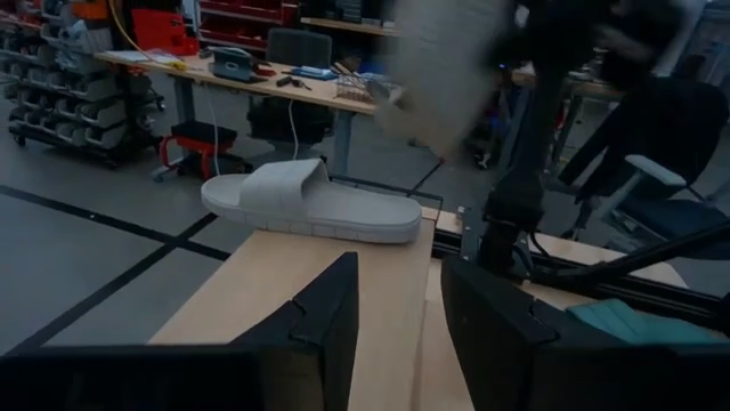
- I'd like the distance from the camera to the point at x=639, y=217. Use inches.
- 72.7 inches.
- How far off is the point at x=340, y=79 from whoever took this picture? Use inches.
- 91.8 inches.
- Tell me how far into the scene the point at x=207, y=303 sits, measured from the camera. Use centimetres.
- 31.5 centimetres.
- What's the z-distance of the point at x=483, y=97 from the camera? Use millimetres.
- 301 millimetres.
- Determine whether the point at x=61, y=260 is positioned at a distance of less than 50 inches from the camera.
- No.
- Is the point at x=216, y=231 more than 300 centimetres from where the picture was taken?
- No.
